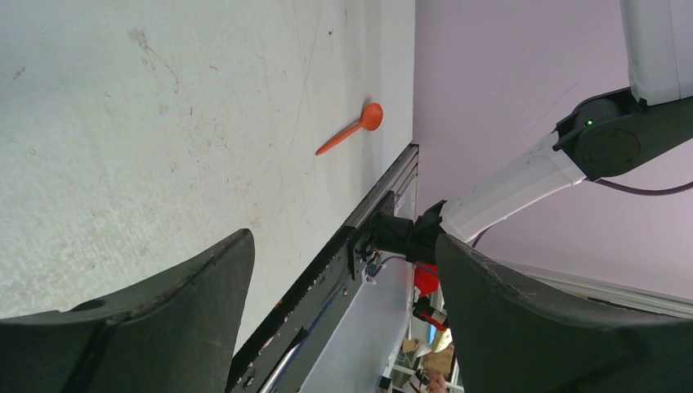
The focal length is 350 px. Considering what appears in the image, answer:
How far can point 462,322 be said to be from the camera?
114mm

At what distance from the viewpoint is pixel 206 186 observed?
26.1cm

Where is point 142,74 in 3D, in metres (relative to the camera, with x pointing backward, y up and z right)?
(-0.203, 0.072, -0.120)

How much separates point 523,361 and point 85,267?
21.4cm

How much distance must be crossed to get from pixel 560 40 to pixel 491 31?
0.12 meters

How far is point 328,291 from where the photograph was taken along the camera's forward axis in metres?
0.49

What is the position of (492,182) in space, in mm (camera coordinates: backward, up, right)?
(-477, 20, 196)

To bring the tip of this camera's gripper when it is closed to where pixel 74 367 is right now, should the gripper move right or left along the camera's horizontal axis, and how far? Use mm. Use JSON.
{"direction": "left", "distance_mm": 42}

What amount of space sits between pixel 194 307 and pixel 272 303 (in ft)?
0.96

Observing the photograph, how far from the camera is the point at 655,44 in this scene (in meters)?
0.32

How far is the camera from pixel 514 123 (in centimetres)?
73.7

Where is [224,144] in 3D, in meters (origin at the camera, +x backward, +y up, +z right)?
(-0.271, 0.041, -0.096)

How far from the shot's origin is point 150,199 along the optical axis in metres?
0.22

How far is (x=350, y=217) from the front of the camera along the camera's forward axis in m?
0.56

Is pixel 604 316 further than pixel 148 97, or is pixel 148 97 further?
pixel 148 97

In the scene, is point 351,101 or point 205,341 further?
point 351,101

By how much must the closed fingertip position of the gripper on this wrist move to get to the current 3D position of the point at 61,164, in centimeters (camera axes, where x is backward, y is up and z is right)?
(-2.2, 3.4, -14.0)

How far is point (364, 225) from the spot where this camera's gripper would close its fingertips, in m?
0.43

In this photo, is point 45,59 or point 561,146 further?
point 561,146

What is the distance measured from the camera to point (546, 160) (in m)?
0.41

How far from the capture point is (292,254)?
15.43 inches

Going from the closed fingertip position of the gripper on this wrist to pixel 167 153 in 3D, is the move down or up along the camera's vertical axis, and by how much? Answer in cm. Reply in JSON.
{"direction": "up", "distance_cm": 4.7}

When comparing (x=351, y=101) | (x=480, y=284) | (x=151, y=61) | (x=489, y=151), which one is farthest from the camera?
(x=489, y=151)

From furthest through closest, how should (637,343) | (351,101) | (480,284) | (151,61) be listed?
(351,101)
(151,61)
(480,284)
(637,343)

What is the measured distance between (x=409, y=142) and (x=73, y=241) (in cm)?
67.2

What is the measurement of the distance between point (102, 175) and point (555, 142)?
44.2 cm

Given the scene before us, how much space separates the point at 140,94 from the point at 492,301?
213 mm
